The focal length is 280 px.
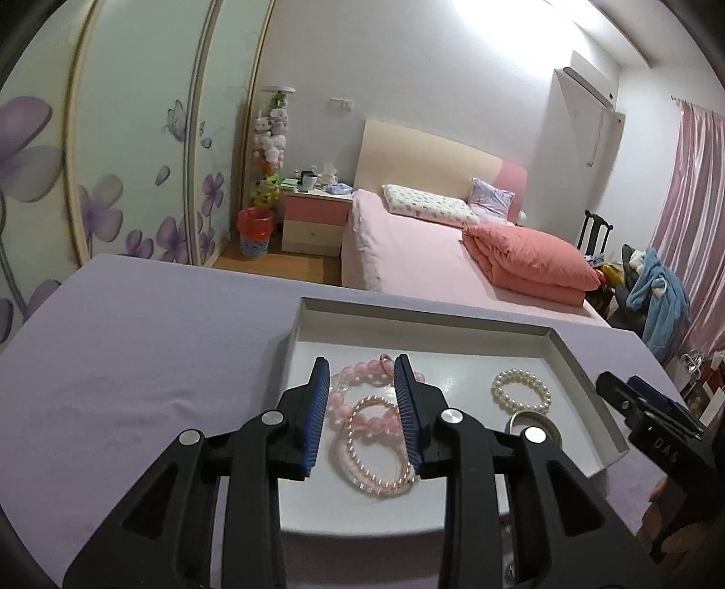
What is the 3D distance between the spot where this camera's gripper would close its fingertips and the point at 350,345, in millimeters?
146

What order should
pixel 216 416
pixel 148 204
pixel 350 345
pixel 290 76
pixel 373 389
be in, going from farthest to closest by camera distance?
pixel 290 76 → pixel 148 204 → pixel 350 345 → pixel 373 389 → pixel 216 416

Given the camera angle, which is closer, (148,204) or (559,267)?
(148,204)

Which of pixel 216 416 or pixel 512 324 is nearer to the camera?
pixel 216 416

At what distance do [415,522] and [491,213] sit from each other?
2.25 meters

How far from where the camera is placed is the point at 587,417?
22.1cm

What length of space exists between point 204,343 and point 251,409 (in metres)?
0.09

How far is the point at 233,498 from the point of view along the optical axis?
1.67 inches

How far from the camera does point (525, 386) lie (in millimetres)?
265

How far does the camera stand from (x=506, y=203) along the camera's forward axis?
201.8 centimetres

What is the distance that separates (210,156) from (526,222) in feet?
8.69

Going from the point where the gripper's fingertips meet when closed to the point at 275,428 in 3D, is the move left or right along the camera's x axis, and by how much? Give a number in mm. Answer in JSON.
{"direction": "left", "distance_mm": 23}

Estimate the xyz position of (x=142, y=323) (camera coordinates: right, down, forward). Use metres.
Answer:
(-0.231, 0.031, 0.228)

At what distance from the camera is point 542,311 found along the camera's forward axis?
1087mm

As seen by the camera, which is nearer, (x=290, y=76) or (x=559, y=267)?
(x=559, y=267)

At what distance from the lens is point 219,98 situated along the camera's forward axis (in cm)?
113.0

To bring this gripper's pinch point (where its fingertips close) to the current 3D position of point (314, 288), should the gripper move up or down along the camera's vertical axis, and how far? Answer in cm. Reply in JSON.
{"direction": "up", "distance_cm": 4.2}

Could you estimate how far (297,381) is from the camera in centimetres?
22.3

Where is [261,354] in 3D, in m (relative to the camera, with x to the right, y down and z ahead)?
(-0.092, 0.055, 0.241)

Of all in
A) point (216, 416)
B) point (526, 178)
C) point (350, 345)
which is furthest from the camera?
point (526, 178)

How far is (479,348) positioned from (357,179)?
1916 mm

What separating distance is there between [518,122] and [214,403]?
2670 millimetres

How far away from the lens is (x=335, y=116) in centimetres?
175.7

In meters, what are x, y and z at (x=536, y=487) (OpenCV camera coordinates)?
(0.039, 0.043, 0.041)

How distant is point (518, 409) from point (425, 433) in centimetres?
22.6

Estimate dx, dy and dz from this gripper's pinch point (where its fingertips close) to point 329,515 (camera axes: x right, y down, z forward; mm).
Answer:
(-20, 105, 5)

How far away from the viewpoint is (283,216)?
1.93 metres
